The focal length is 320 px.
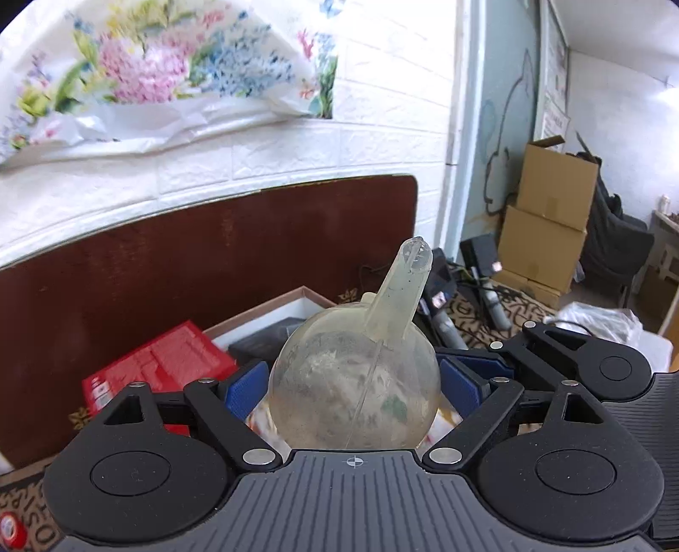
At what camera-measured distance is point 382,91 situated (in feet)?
1.65

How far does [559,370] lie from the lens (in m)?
0.14

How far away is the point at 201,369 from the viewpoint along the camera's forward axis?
234 mm

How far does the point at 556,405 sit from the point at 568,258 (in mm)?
1298

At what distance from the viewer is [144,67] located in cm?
19.6

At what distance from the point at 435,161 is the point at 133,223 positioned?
68.3 centimetres

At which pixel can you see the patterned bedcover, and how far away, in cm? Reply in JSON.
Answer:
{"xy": [480, 319], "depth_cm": 58.1}

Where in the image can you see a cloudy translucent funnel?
[357, 395]

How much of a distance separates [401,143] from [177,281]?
1.648 feet

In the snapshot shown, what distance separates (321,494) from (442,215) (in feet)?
2.85

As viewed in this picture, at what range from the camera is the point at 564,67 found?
1.46m

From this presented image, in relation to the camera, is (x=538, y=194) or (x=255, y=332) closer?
(x=255, y=332)

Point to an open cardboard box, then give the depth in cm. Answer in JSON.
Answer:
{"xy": [297, 299], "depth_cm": 41.4}

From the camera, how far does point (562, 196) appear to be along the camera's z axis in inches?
39.55

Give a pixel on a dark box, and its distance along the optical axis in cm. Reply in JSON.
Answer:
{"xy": [263, 340], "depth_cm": 35.0}

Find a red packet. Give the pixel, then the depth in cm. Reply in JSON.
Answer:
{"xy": [170, 361], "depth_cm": 24.1}

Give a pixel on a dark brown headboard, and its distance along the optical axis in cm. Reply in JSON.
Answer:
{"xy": [170, 263], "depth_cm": 32.8}

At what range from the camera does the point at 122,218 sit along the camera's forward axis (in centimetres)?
28.1

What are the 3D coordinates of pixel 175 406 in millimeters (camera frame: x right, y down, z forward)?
(-54, 36, 81)

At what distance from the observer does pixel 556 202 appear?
103.0 centimetres

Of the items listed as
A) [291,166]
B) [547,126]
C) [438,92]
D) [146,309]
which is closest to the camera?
[146,309]

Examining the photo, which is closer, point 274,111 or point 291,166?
point 274,111

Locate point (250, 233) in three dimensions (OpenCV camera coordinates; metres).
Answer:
(-0.133, -0.071, 0.396)
